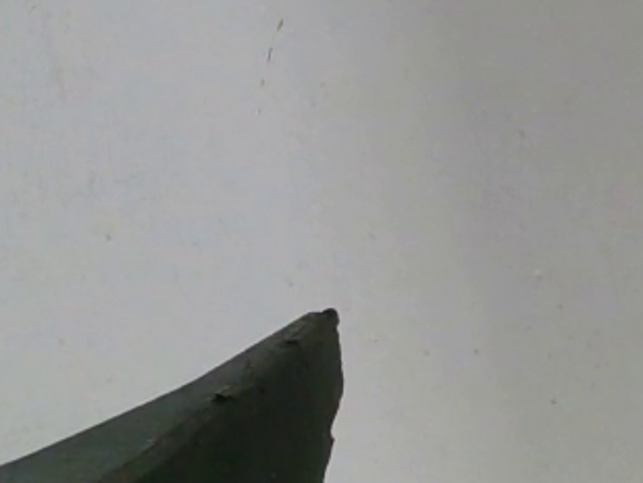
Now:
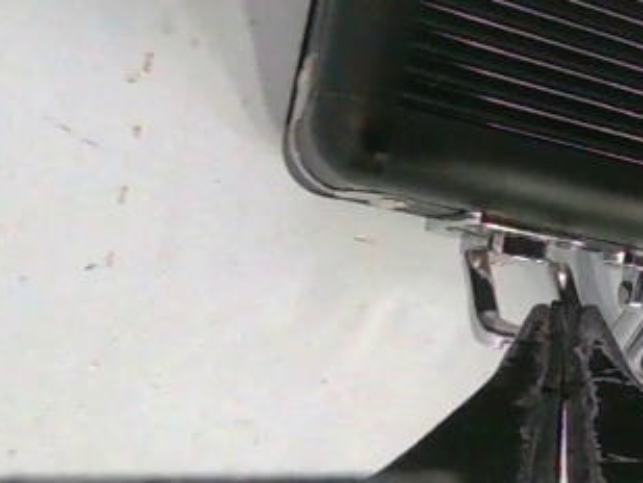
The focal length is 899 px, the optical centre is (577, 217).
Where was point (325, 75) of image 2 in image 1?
out of view
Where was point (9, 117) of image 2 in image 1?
out of view
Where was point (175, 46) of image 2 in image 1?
out of view
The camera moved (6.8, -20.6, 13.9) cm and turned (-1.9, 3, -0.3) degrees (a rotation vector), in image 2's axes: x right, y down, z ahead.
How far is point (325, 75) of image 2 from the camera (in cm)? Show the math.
Match in image 1: out of view, so can't triangulate
Depth ≈ 16.8 cm
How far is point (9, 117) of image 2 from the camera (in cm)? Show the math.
Match in image 1: out of view, so can't triangulate
Depth ≈ 19.7 cm
